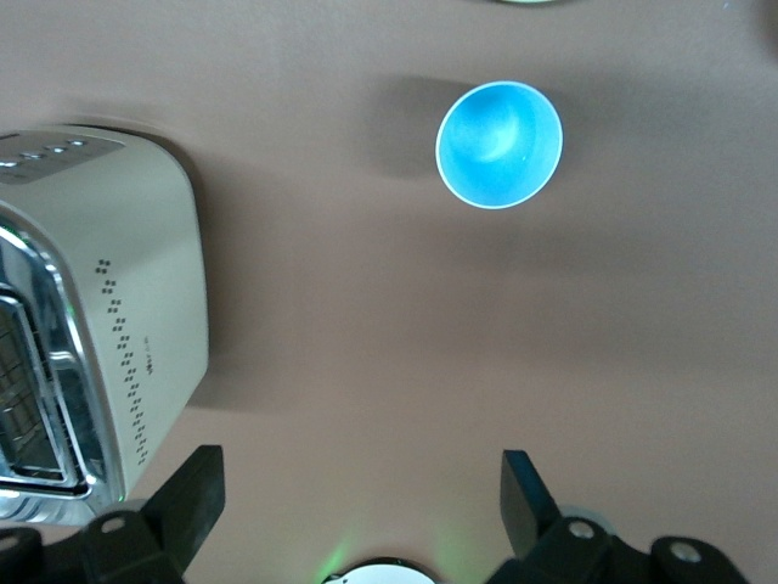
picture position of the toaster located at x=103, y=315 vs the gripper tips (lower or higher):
higher
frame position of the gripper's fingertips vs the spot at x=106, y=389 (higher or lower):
lower
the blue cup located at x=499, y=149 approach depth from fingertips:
21.5 centimeters
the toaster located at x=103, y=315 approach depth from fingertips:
11.4 centimeters
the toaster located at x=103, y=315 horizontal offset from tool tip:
left: 15.9 centimeters
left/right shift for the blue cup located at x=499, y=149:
right: 9.2 centimeters
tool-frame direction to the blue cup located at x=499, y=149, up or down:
up
